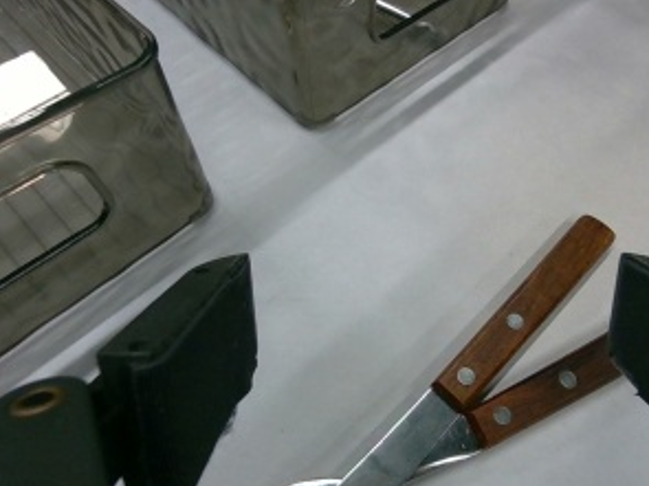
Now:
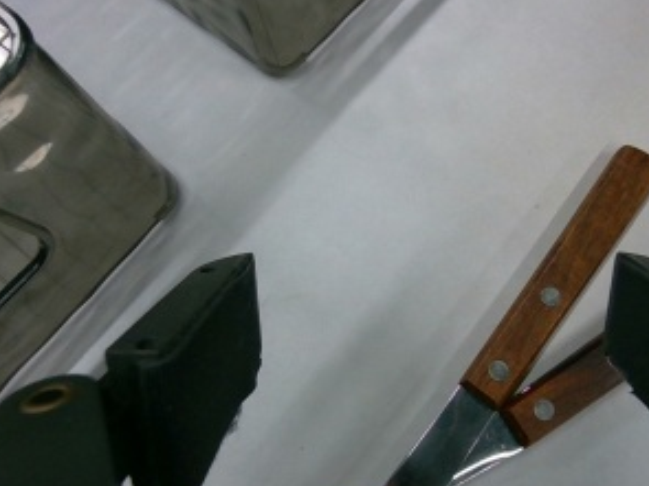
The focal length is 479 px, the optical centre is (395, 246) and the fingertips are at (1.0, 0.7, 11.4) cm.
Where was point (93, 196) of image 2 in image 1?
[157, 181]
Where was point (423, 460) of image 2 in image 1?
[389, 452]
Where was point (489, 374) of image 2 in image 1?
[457, 379]
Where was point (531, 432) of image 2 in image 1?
[490, 434]
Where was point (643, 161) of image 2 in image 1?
[599, 228]
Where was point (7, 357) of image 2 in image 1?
[33, 313]
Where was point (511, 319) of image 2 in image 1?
[480, 336]
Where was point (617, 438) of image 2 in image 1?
[567, 452]
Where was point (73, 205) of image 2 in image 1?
[140, 183]
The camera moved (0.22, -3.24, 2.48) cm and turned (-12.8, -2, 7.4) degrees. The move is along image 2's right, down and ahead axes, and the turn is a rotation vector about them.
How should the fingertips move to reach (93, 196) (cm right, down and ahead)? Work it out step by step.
Match in image 1: (157, 181)
Lens distortion: small
With the camera's turn undone = (157, 181) rotated by (12.8, 2, -7.4) degrees = (153, 101)
Shift in y = 101 - 196 = -95 px
Pixels from centre = 101 - 246 = -145 px
Depth = (focal length * move down - pixels from centre * move ahead) / shift = (479 * (-3.24) - (-145) * 2.48) / (-95) = (-1551.96 - (-359.6)) / (-95) = -1192.36 / (-95) = 12.6 cm
Right of the camera = (x - centre x) * depth / focal length = (93 - 395) * 12.6 / 479 = -7.9 cm
Down from the camera = (y - centre y) * depth / focal length = (196 - 246) * 12.6 / 479 = -1.3 cm
Offset = (right, down, depth) - fingertips = (-7.9, -1.3, 12.6) - (1.0, 0.7, 11.4) = (-8.9, -2.0, 1.2) cm
Between the fingers? no
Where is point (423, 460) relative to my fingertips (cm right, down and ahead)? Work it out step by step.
Match in image 1: (389, 452)
Lens distortion: small
With the camera's turn undone = (389, 452) rotated by (12.8, 2, -7.4) degrees = (424, 333)
Shift in y = 333 - 460 = -127 px
Pixels from centre = 333 - 246 = 87 px
Depth = (focal length * move down - pixels from centre * move ahead) / shift = (479 * (-3.24) - 87 * 2.48) / (-127) = (-1551.96 - 215.76) / (-127) = -1767.72 / (-127) = 13.9 cm
Right of the camera = (x - centre x) * depth / focal length = (423 - 395) * 13.9 / 479 = 0.8 cm
Down from the camera = (y - centre y) * depth / focal length = (460 - 246) * 13.9 / 479 = 6.2 cm
Offset = (right, down, depth) - fingertips = (0.8, 6.2, 13.9) - (1.0, 0.7, 11.4) = (-0.2, 5.5, 2.5) cm
Between the fingers? no
